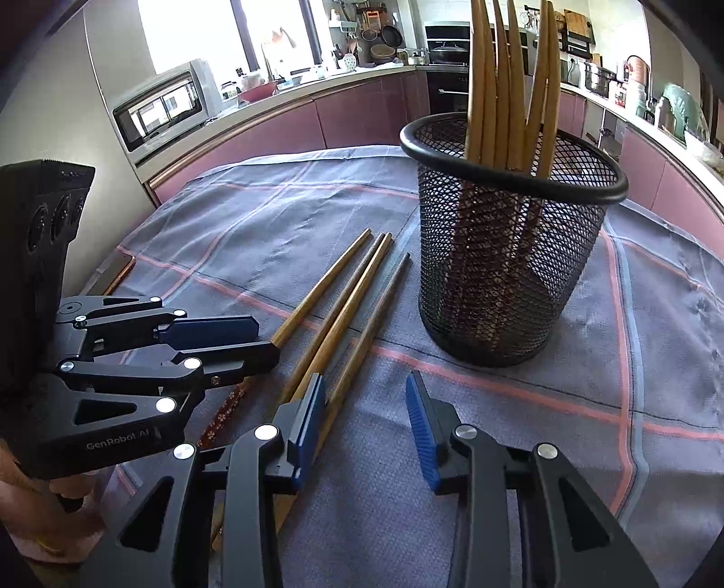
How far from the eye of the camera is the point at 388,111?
4.701 feet

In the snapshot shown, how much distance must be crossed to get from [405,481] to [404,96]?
2265 mm

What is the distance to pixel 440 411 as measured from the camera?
9.1 centimetres

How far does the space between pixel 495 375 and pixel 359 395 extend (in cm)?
6.7

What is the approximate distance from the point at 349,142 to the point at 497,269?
1347 millimetres

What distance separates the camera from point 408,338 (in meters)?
0.145

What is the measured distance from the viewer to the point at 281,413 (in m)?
0.092

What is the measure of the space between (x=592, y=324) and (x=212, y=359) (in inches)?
8.17

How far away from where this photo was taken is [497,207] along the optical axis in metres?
0.068

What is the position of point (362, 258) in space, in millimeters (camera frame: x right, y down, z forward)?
(0, -38, 190)

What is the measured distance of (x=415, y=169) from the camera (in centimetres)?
25.4

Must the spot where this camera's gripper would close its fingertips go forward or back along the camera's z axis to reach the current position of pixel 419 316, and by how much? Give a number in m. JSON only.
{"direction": "forward", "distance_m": 0.024}

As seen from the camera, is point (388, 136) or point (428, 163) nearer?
point (428, 163)

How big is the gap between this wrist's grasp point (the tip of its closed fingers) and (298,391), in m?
0.033

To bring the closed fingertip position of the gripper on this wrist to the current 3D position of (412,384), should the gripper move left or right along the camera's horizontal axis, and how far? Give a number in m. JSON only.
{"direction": "right", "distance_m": 0.019}

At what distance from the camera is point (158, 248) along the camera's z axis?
275mm

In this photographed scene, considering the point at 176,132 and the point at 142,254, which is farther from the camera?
the point at 176,132

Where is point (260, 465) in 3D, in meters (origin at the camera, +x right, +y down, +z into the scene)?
(-0.028, 0.041, 0.064)

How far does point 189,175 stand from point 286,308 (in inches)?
25.69

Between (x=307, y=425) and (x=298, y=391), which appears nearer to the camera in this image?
(x=307, y=425)

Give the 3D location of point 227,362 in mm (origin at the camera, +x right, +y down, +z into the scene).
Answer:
(-64, 23, 120)

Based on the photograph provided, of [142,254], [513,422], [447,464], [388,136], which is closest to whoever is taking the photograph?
[447,464]

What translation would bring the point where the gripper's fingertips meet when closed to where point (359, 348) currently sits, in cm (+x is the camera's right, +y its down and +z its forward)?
(-0.3, -1.8, 1.4)

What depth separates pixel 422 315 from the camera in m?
0.150

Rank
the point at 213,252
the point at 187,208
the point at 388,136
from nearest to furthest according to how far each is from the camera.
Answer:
the point at 213,252 → the point at 187,208 → the point at 388,136

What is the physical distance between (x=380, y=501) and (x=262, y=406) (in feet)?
0.249

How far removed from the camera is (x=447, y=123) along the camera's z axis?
10.4 centimetres
